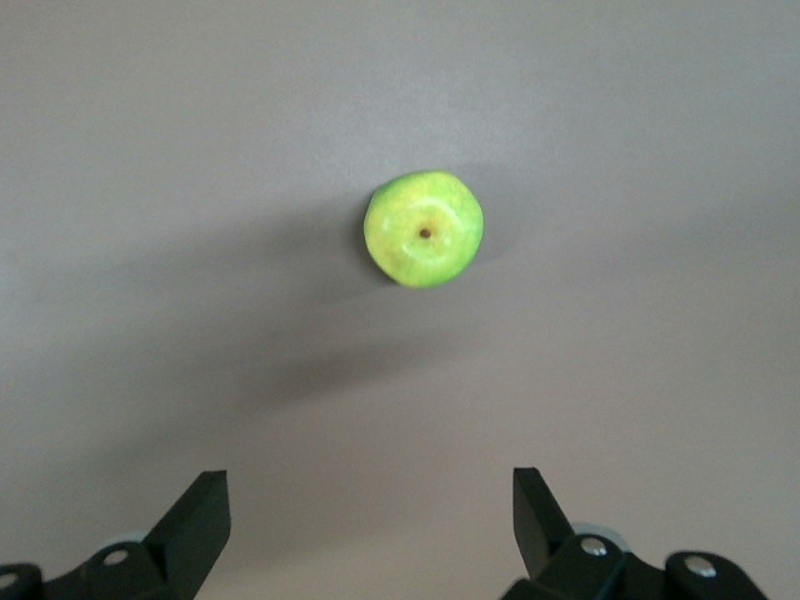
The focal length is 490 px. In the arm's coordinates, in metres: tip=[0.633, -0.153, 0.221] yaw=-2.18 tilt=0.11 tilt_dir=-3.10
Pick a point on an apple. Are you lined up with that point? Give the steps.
Apple: at (424, 228)
Going straight down, the gripper lands at: (367, 319)
Offset right in the image ~ 0.039 m
Offset up in the image ~ 0.075 m
Image right, in the arm's axes = (cos(yaw), sin(yaw)) = (cos(-2.18), sin(-2.18)) = (-0.572, -0.820)
Image up, in the arm's axes = (-sin(yaw), cos(yaw)) = (0.820, -0.572)
Move = offset right * image right + offset up * image up = 0.039 * (-0.572, -0.820) + 0.075 * (0.820, -0.572) = (0.039, -0.075) m
Target = tip + move = (0.633, -0.153) + (0.039, -0.075) = (0.672, -0.228) m
Length of the move = sqrt(0.039**2 + (-0.075)**2) = 0.085 m
Lined up (within 0.02 m)? 0.085 >= 0.02, so no
